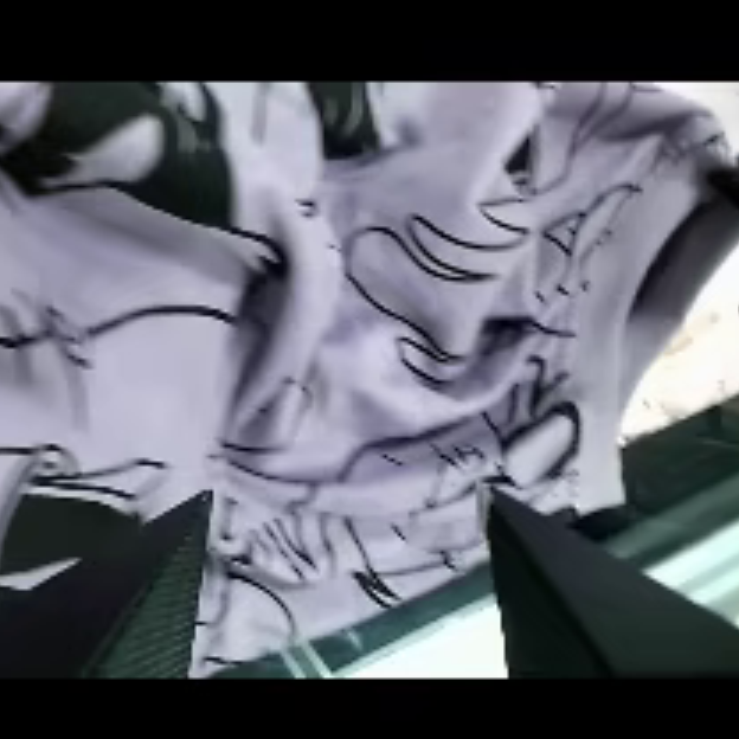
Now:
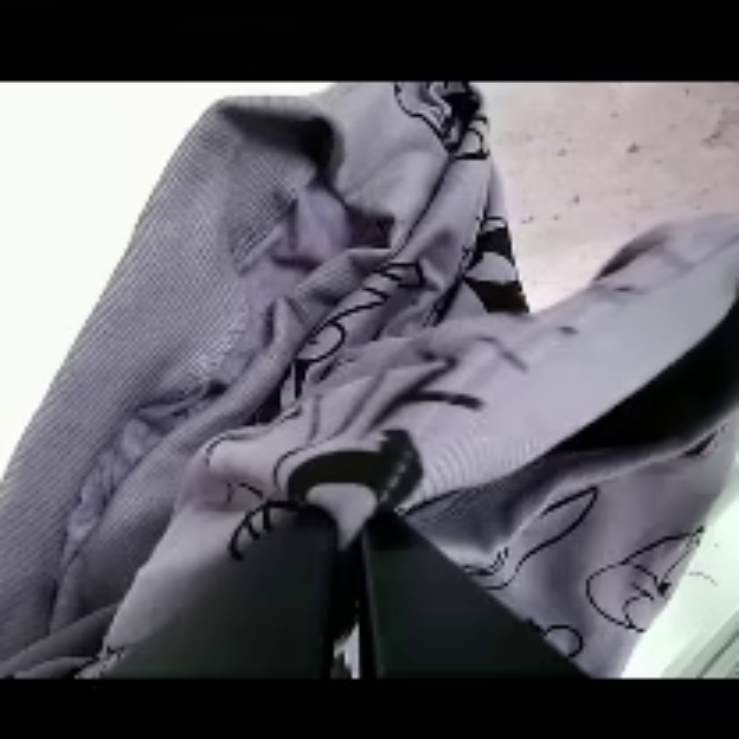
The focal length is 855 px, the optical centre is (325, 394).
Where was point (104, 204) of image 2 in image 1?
out of view
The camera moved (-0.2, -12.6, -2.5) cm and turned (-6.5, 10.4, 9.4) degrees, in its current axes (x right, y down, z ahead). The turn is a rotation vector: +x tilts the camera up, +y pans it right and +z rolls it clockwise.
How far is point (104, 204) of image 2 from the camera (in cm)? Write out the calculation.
Match in image 1: out of view, so can't triangulate
Depth by eye ≈ 31.5 cm
